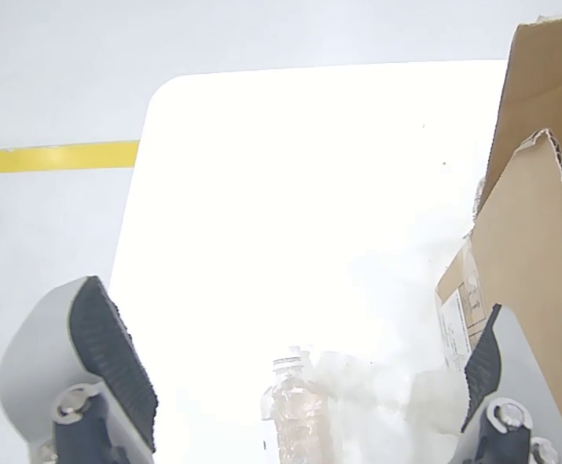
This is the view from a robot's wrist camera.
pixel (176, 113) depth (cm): 54.1
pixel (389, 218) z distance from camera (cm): 42.1
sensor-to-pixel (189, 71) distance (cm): 140.3
